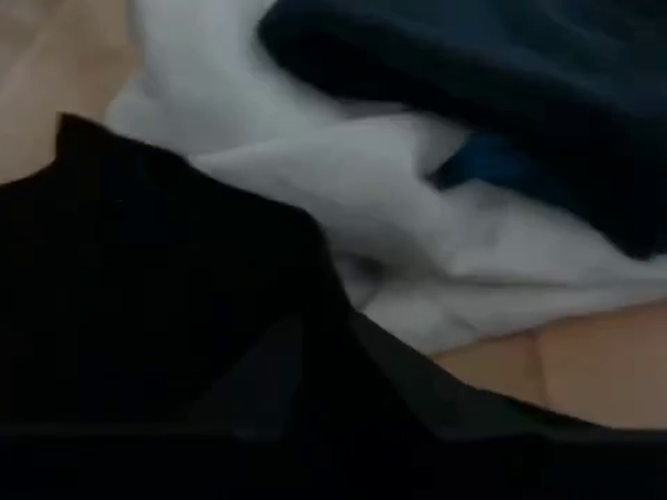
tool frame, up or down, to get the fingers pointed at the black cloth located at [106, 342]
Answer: down
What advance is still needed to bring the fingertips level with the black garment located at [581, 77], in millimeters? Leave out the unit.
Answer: 29
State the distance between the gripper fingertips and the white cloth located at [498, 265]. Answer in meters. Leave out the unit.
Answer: 0.069
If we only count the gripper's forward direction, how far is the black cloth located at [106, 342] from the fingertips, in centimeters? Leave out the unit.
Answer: 4.3
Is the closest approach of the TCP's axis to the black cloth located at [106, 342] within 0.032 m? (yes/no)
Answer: no
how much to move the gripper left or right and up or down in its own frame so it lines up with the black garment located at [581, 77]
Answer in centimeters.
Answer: 6.8 right and 5.8 up
